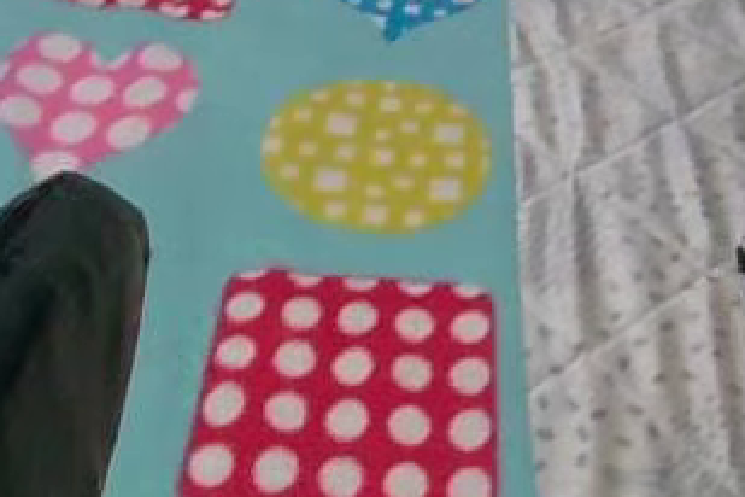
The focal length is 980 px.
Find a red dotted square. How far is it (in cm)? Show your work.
Pixel: (348, 416)
Edge pixels: (200, 392), (495, 422)
Size in the image = √((495 - 200)² + (422 - 392)²) = 297 px
Physical size ≈ 13.3 cm
Distance from the camera = focal length × physical size / size in the image = 980 × 13.3 / 297 = 43.9 cm
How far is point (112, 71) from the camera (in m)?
0.60
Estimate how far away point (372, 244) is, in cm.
51.8
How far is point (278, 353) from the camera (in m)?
0.46
